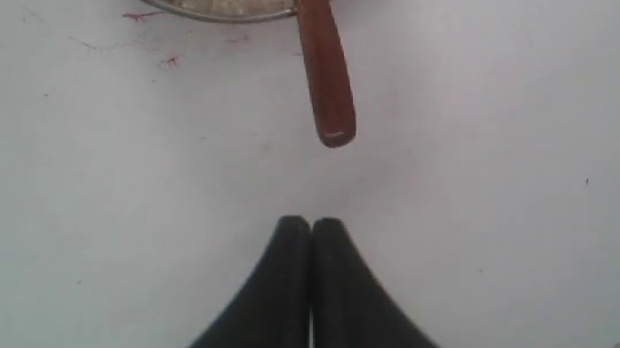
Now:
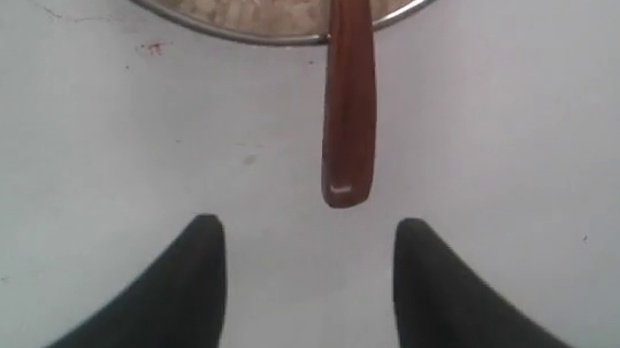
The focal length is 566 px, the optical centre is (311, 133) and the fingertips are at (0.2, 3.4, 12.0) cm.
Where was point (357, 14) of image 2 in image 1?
out of view
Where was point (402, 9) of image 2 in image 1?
out of view
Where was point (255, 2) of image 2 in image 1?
out of view
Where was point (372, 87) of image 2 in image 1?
[336, 38]
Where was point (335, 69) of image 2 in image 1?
[304, 29]
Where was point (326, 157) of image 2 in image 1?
[314, 105]
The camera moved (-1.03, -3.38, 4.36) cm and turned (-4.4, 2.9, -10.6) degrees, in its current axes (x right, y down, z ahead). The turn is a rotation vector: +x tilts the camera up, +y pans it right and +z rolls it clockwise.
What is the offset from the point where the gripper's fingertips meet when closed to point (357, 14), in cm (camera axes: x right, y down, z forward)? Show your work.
Same point in image 1: out of view, so can't triangulate
Depth by eye ~ 14.9 cm
Right of the camera = (x - centre x) * depth / focal length = (357 - 311) * 14.9 / 566 = 1.2 cm
Down from the camera = (y - centre y) * depth / focal length = (14 - 133) * 14.9 / 566 = -3.1 cm
From the fingertips = (right, down, depth) - fingertips = (1.2, -3.1, 14.9) - (0.2, 3.4, 12.0) = (1.0, -6.5, 2.9) cm
Between the fingers? no
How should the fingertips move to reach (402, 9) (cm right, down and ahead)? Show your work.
Same point in image 1: out of view, so can't triangulate
Depth by eye ~ 15.6 cm
Right of the camera = (x - centre x) * depth / focal length = (402 - 311) * 15.6 / 566 = 2.5 cm
Down from the camera = (y - centre y) * depth / focal length = (9 - 133) * 15.6 / 566 = -3.4 cm
From the fingertips = (right, down, depth) - fingertips = (2.5, -3.4, 15.6) - (0.2, 3.4, 12.0) = (2.3, -6.8, 3.6) cm
Between the fingers? no
